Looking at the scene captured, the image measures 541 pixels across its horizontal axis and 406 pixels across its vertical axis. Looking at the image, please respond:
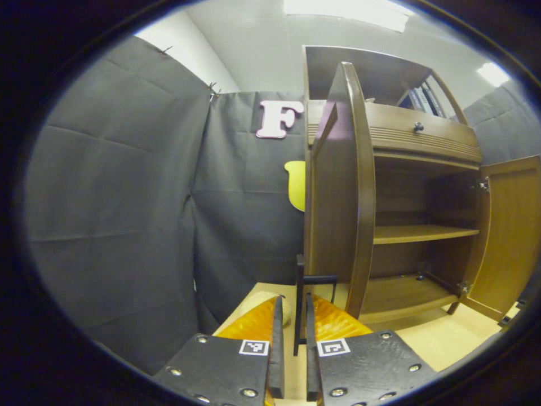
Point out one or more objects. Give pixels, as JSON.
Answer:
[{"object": "table", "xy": [438, 352]}, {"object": "vertical black handle", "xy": [300, 299]}]

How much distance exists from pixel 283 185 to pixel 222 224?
1.093ft

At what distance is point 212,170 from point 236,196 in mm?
184

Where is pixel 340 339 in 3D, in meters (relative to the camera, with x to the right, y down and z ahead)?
(0.033, 0.080, 0.062)

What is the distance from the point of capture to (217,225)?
0.794 meters

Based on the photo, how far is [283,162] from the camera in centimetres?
77.4

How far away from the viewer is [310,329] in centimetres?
7.6

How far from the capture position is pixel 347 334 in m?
0.064

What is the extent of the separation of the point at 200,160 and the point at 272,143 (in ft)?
1.173

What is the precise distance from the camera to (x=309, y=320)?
0.276ft

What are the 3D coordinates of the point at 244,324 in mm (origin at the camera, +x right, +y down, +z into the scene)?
(-18, 81, 83)

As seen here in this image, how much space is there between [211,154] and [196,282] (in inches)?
28.79

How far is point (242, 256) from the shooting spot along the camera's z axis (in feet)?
2.578

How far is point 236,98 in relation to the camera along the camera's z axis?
83.2 centimetres

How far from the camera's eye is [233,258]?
79.0 centimetres
